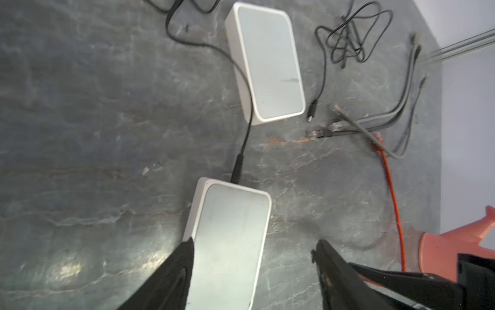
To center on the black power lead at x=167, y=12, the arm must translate left.
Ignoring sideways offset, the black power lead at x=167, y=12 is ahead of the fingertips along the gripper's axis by 5 inches.
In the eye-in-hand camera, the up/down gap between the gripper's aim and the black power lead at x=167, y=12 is 5 inches up.
